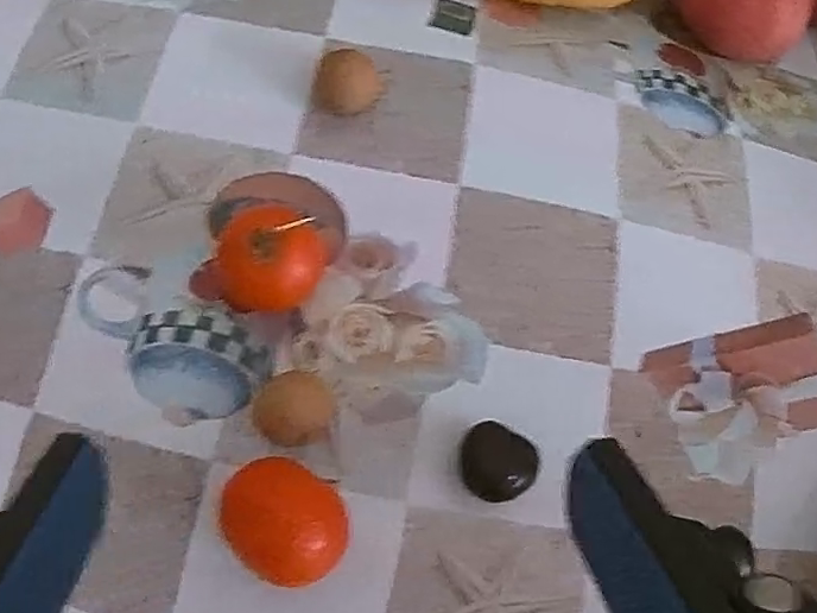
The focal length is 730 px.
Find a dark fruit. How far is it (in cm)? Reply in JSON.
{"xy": [496, 460], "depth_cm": 22.1}
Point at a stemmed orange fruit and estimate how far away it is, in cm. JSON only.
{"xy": [268, 251], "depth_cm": 23.7}
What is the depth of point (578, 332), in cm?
25.9
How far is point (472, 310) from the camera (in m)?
0.262
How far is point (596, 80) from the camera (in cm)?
31.2
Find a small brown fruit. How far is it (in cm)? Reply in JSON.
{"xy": [293, 406], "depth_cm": 22.4}
